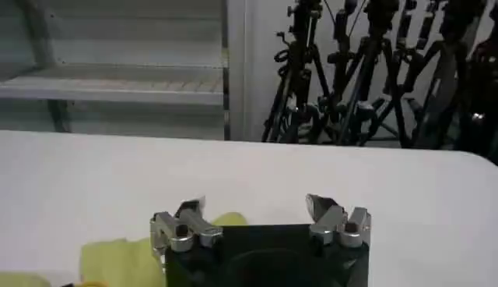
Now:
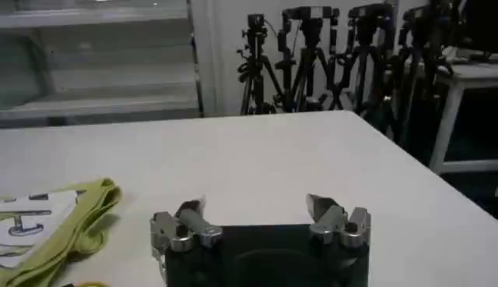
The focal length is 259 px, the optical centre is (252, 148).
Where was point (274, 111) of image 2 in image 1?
[317, 116]
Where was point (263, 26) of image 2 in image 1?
[320, 3]
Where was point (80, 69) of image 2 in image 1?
[84, 39]
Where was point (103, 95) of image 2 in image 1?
[107, 75]
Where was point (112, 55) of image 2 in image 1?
[123, 26]
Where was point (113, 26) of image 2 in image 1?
out of view
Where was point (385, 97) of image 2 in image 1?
[475, 115]
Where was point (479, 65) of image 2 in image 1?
out of view
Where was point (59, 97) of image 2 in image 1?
[58, 72]
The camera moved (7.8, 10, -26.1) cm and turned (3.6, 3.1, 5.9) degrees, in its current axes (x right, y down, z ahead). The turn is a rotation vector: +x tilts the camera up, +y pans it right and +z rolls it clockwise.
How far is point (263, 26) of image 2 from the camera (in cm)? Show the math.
Same point in image 1: (320, 3)
Lens distortion: small
Corrected for the turn = (320, 3) rotated by (-3.6, -3.1, -5.9) degrees = (290, 20)
Parallax in x = 290 - 263 = 27 px
Pixels from centre = 290 - 252 = 38 px
Depth = (focal length × move right - pixels from centre × move ahead) / parallax = (259 × 7.8 - 38 × (-26.1)) / 27 = (2020.2 - (-991.8)) / 27 = 3012 / 27 = 111.6 cm
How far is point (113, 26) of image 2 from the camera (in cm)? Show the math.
Same point in image 1: out of view, so can't triangulate
Depth ≈ 134.3 cm
